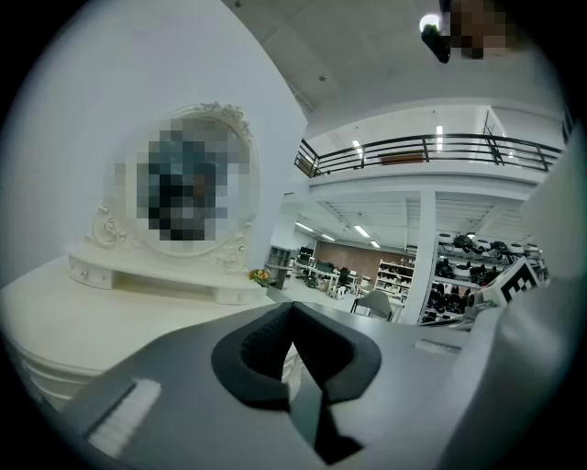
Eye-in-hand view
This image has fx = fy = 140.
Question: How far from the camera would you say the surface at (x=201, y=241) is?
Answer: It's roughly 50.3 cm from the lens.

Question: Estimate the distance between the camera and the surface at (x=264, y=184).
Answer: 71.1 cm from the camera.

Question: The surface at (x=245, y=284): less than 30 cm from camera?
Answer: nope

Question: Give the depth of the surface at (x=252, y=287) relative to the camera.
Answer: Maybe 55.2 cm.

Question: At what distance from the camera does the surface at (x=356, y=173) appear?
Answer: Maybe 245.3 cm.

